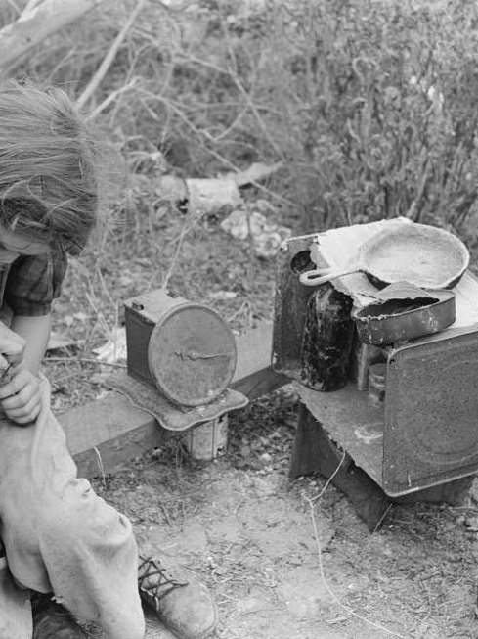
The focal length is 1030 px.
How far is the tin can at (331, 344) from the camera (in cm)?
296.3
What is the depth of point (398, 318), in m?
2.508
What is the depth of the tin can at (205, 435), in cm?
313.5
